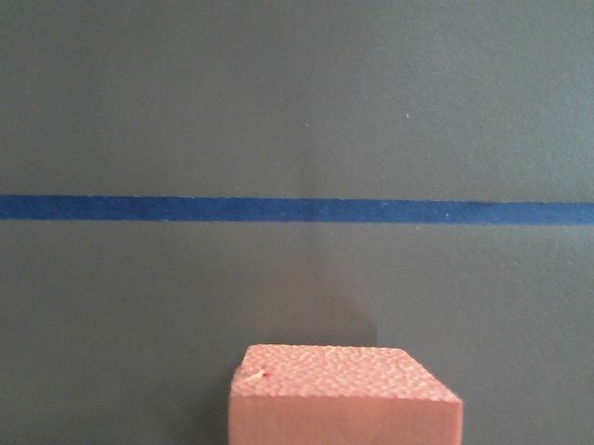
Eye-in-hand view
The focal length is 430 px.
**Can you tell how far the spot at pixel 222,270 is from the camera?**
17.7 centimetres.

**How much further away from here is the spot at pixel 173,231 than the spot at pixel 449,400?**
5.9 centimetres.

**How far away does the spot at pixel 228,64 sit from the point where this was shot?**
18.2 centimetres.

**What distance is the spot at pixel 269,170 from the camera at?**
18.1 centimetres.

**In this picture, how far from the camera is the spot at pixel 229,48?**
18.3 centimetres.

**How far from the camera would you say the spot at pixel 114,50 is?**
17.9 centimetres.

